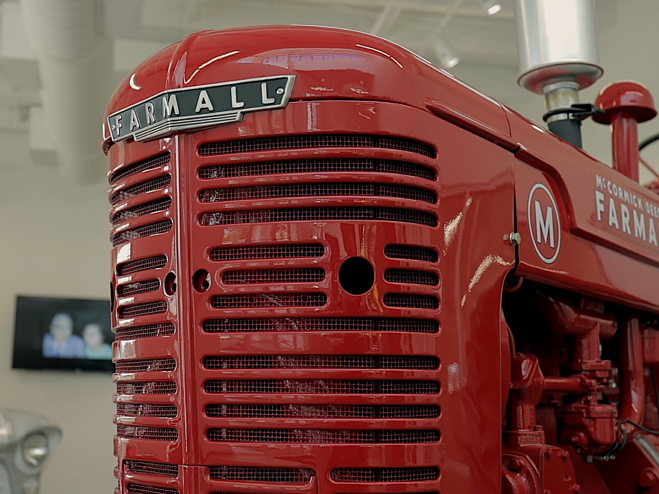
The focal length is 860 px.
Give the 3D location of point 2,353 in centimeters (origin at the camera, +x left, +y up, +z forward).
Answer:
(380, -124, 997)

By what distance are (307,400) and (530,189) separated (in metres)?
0.86

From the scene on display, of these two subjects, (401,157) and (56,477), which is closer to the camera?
(401,157)

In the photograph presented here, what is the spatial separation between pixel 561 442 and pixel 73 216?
903 cm

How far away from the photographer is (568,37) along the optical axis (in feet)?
10.7

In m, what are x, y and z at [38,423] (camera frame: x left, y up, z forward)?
(1.62, -0.98, 4.78)

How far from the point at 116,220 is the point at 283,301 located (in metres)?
0.58

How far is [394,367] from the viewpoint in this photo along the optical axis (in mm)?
1767

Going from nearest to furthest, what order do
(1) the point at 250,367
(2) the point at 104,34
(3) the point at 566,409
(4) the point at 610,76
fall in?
(1) the point at 250,367
(3) the point at 566,409
(2) the point at 104,34
(4) the point at 610,76

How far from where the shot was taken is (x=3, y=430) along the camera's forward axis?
15.2 feet

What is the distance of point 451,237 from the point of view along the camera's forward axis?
6.14ft

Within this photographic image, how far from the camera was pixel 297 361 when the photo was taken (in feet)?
5.75

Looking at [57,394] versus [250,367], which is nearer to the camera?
[250,367]

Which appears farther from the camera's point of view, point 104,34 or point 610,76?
point 610,76

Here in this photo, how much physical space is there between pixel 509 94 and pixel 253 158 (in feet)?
29.3

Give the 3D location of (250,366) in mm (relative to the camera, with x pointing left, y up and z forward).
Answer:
(163, -247, 1775)

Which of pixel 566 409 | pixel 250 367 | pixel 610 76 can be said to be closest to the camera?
pixel 250 367

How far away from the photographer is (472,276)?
191 cm

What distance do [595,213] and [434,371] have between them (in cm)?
98

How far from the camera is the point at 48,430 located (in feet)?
15.9

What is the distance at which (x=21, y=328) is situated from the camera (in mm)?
9969

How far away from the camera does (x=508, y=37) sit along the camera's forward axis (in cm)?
956

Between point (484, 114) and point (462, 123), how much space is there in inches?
4.7
